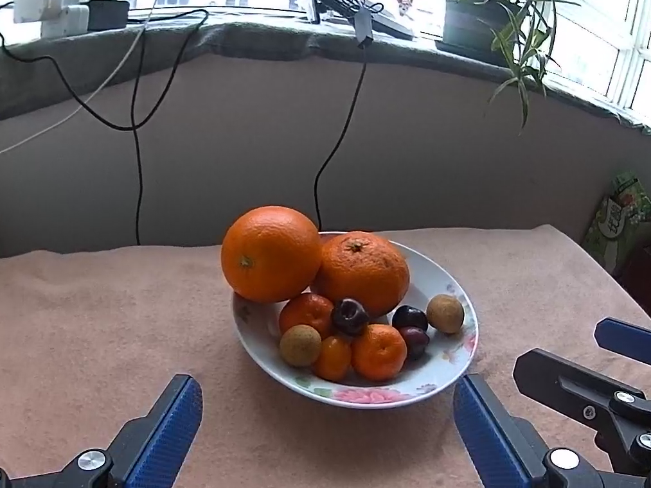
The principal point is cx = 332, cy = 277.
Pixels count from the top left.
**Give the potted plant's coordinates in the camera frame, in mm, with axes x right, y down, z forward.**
(234, -340, 416)

